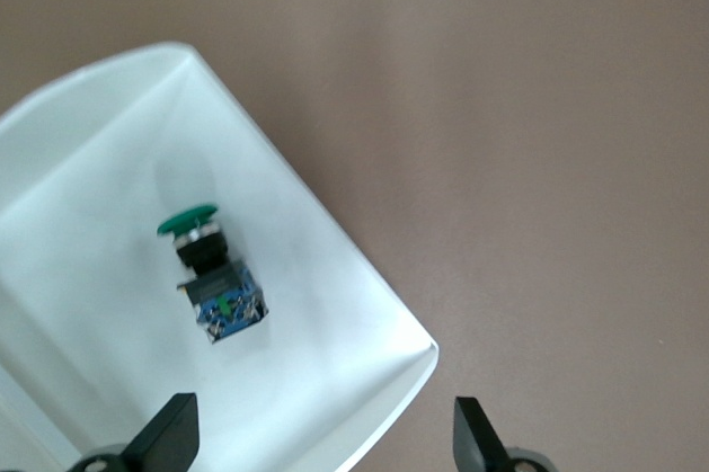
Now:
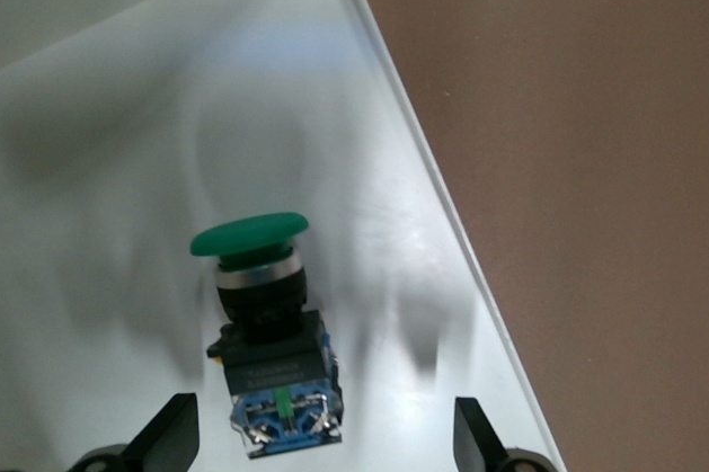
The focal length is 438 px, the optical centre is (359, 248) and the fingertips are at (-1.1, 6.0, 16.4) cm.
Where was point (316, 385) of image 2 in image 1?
[238, 290]
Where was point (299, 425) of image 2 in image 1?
[235, 316]
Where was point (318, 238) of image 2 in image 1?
[233, 219]
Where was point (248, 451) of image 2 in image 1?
[211, 340]
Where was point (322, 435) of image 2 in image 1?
[249, 321]
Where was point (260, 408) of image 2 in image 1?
[211, 312]
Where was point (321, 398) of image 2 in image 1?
[243, 299]
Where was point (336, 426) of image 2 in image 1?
[256, 314]
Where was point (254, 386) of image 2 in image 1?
[204, 298]
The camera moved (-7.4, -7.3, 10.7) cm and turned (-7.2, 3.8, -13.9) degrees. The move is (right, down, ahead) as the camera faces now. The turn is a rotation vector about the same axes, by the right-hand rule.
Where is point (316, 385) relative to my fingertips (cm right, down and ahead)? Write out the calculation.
Match in image 1: (238, 290)
Lens distortion: small
With the camera's turn undone = (238, 290) rotated by (7.2, -3.8, 13.9) degrees = (206, 201)
Parallax in y = 201 − 385 = -184 px
Pixels from centre = 201 − 248 = -47 px
Depth = (focal length × move down − pixels from centre × move ahead) ÷ parallax = (438 × (-7.3) − (-47) × 10.7) ÷ (-184) = (-3197.4 − (-502.9)) ÷ (-184) = -2694.5 ÷ (-184) = 14.6 cm
Right of the camera = (x − centre x) × depth ÷ focal length = (316 − 359) × 14.6 ÷ 438 = -1.4 cm
Down from the camera = (y − centre y) × depth ÷ focal length = (385 − 248) × 14.6 ÷ 438 = 4.6 cm
Offset = (right, down, depth) − fingertips = (-1.4, 4.6, 14.6) − (-1.1, 6.0, 16.4) = (-0.3, -1.4, -1.8) cm
Is that point where the fingertips would close? maybe
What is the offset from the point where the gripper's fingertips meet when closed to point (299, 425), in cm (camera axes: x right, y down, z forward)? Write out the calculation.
Match in image 1: (235, 316)
Lens distortion: small
With the camera's turn undone = (235, 316) rotated by (7.2, -3.8, 13.9) degrees = (198, 226)
Parallax in y = 226 − 425 = -199 px
Pixels from centre = 226 − 248 = -22 px
Depth = (focal length × move down − pixels from centre × move ahead) ÷ parallax = (438 × (-7.3) − (-22) × 10.7) ÷ (-199) = (-3197.4 − (-235.4)) ÷ (-199) = -2962 ÷ (-199) = 14.9 cm
Right of the camera = (x − centre x) × depth ÷ focal length = (299 − 359) × 14.9 ÷ 438 = -2.0 cm
Down from the camera = (y − centre y) × depth ÷ focal length = (425 − 248) × 14.9 ÷ 438 = 6.0 cm
Offset = (right, down, depth) − fingertips = (-2.0, 6.0, 14.9) − (-1.1, 6.0, 16.4) = (-0.9, 0.0, -1.5) cm
Is that point where the fingertips would close? yes
